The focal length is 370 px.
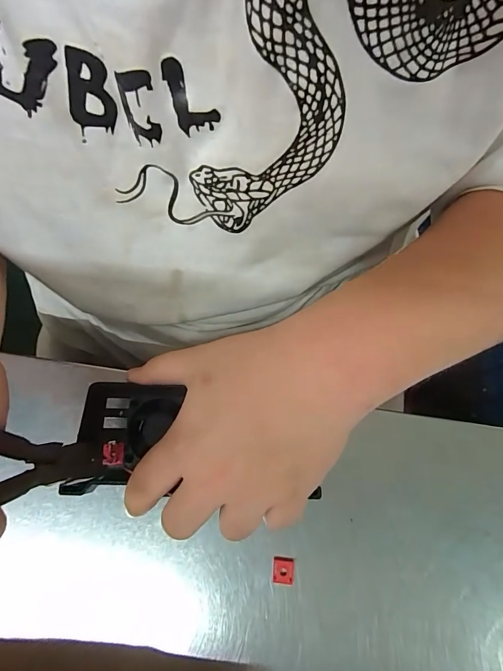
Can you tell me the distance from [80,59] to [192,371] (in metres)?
0.154

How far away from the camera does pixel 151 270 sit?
0.848ft

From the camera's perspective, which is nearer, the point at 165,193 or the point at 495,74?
the point at 495,74

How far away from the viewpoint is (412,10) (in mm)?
134

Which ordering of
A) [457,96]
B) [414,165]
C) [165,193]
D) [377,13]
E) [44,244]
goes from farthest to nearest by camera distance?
1. [44,244]
2. [165,193]
3. [414,165]
4. [457,96]
5. [377,13]

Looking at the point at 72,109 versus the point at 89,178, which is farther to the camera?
the point at 89,178

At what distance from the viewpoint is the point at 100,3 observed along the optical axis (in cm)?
13.6

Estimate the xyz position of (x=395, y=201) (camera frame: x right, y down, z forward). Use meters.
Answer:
(0.082, -0.077, 0.211)

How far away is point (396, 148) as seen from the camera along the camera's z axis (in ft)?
0.592

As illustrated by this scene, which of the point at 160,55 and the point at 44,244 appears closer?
the point at 160,55

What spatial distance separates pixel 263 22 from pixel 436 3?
0.199ft

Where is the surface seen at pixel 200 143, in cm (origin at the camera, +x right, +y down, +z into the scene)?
(-2.6, -9.8, 18.9)

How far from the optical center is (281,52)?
0.144m

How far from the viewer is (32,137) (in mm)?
184

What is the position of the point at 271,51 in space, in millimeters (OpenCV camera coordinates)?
(8, -110, 143)

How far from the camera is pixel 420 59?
144 millimetres

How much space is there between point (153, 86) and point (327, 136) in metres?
0.080

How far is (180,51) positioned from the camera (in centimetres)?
15.1

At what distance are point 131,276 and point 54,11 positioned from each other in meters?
0.143

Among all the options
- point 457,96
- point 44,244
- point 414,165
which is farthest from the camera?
point 44,244

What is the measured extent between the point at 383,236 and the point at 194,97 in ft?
0.450

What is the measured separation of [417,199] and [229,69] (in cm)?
12.4

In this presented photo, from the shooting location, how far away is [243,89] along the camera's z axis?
0.159 m
